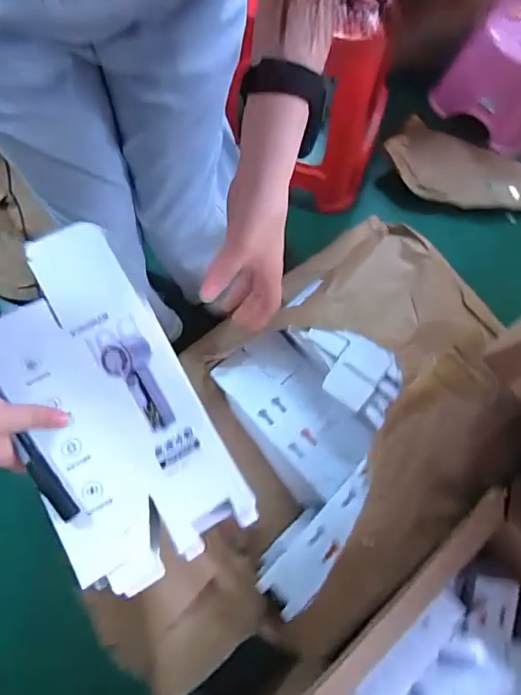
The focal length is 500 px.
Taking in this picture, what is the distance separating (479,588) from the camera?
836 mm

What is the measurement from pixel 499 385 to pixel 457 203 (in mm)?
567

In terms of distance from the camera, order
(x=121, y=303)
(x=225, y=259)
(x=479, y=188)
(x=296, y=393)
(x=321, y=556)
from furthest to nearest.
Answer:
(x=479, y=188) > (x=296, y=393) > (x=321, y=556) > (x=121, y=303) > (x=225, y=259)

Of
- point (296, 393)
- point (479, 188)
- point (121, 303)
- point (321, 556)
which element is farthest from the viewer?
point (479, 188)

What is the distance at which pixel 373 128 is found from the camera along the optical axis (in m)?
1.122

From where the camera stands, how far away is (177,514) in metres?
0.402

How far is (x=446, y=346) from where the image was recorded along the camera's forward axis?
2.641 ft

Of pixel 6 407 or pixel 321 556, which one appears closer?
pixel 6 407

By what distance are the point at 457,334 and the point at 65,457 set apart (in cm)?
63.2

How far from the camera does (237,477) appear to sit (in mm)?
415

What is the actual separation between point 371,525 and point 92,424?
20.07 inches

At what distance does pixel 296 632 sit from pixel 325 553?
0.133 meters

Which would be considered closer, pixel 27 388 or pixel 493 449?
pixel 27 388

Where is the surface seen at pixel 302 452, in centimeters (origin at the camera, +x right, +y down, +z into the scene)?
(6.8, 16.3, 82.0)

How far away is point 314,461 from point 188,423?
0.432 m

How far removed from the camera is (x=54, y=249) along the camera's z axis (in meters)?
0.446

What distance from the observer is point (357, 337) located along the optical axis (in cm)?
78.6

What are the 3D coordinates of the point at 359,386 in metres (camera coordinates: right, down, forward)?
(0.153, 0.056, 0.776)

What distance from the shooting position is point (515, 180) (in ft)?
3.816

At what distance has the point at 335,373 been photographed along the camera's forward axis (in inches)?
30.65

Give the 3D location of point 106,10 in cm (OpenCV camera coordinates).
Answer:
(-12.8, -28.2, 39.2)

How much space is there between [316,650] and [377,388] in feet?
1.265

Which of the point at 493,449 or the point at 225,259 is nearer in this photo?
the point at 225,259
